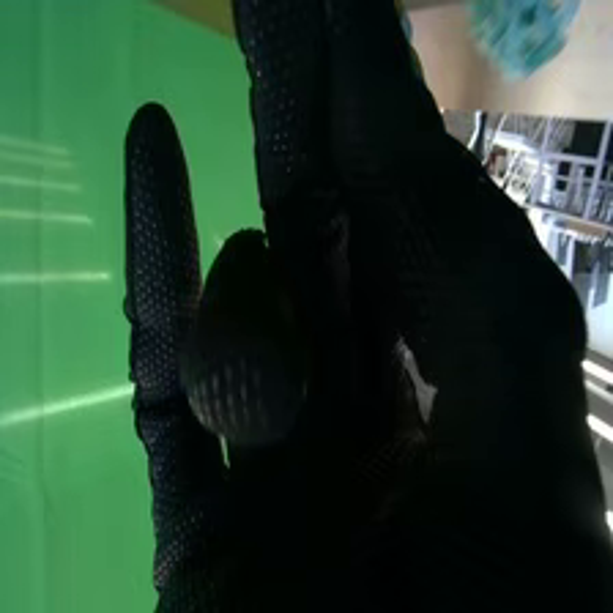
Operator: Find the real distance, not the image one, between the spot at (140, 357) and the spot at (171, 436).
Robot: roughly 0.7 inches
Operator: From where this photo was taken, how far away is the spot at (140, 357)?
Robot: roughly 4.1 inches
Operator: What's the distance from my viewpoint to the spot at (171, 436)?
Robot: roughly 4.2 inches
